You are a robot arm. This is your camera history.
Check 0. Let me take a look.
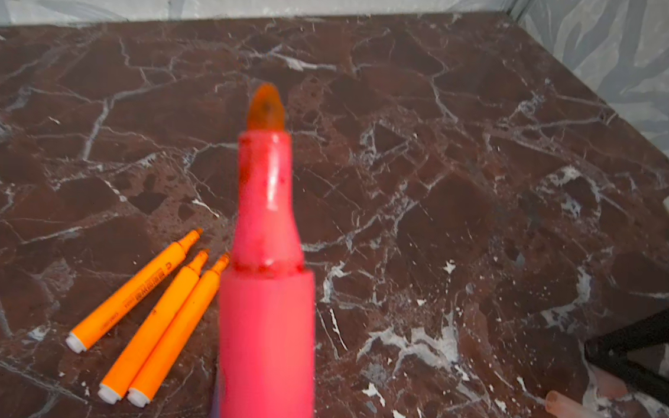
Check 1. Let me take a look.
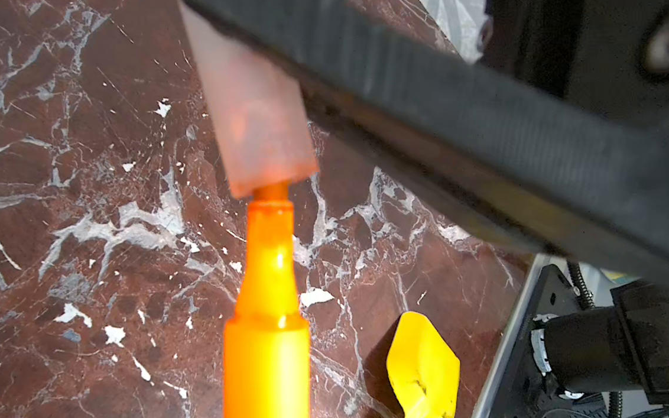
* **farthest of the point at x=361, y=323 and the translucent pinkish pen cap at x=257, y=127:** point at x=361, y=323
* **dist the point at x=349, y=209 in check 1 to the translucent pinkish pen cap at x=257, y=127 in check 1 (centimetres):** 27
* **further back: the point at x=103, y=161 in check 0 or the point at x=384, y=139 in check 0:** point at x=384, y=139 in check 0
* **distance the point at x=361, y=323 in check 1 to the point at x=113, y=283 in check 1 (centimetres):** 17
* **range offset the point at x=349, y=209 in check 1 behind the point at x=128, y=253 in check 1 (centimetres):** 12
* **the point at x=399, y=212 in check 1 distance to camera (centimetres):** 36
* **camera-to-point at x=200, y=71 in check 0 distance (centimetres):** 45
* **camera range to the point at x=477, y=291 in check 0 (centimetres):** 37
